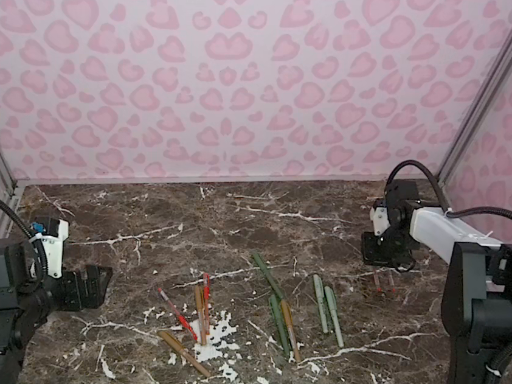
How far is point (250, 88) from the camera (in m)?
1.063
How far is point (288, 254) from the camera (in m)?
1.081
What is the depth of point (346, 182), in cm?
122.8
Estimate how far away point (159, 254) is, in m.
1.084
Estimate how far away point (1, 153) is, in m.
1.189
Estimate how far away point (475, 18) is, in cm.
93.6
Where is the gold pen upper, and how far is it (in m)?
(199, 293), 1.002 m
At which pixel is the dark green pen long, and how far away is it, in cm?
(254, 252), 107.1 cm
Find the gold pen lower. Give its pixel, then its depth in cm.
(164, 333), 94.4 cm
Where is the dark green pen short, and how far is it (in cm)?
(275, 308), 97.7 cm
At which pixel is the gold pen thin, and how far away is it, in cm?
(286, 305), 98.4 cm
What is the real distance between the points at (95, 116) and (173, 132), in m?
0.196
